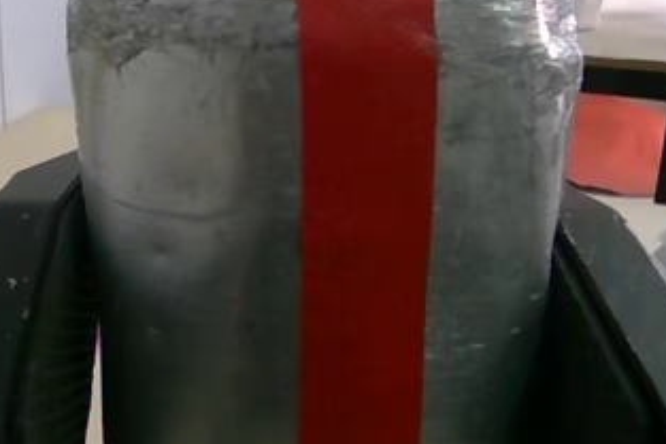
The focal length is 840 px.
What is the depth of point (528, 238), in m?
0.07
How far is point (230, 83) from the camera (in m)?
0.06
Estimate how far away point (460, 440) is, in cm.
7.0
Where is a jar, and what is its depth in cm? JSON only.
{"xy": [318, 317], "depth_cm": 6.5}
